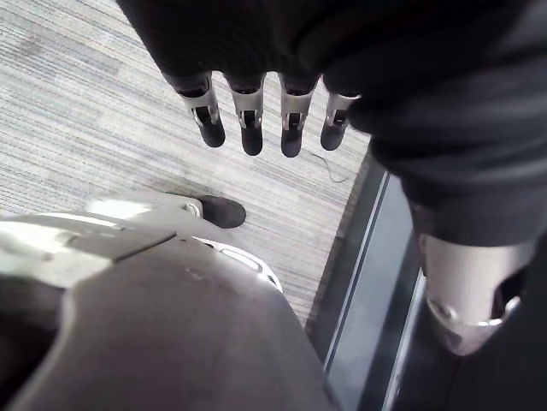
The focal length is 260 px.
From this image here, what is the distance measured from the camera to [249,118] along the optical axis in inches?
6.17

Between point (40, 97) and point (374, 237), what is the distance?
0.675m

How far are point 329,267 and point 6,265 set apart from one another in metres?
0.593

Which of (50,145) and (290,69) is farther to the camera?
(50,145)

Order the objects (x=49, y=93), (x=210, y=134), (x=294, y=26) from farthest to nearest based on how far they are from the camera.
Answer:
(x=49, y=93) > (x=210, y=134) > (x=294, y=26)

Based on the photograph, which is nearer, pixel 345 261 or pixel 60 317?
pixel 60 317

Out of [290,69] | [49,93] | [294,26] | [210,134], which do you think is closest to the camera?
[294,26]

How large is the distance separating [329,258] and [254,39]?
1.920 ft

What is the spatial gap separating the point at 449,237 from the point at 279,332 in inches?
2.81

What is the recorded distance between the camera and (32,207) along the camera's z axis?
1.556ft

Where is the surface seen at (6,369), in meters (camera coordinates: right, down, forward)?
(-0.060, 0.034, 0.055)

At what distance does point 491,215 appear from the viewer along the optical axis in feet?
0.200

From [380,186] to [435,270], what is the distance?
0.461 meters

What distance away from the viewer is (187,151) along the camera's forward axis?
0.544 meters

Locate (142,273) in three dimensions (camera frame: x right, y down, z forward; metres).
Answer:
(-0.052, 0.022, 0.097)

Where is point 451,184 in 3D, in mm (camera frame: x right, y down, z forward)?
(39, -7, 61)

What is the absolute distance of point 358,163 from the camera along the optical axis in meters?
0.637

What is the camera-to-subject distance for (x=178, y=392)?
61 mm

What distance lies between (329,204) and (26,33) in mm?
676

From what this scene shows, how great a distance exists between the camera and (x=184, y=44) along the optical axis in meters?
0.080

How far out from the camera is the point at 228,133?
565 mm

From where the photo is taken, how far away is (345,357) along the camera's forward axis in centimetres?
51.3

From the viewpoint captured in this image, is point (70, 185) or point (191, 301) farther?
point (70, 185)
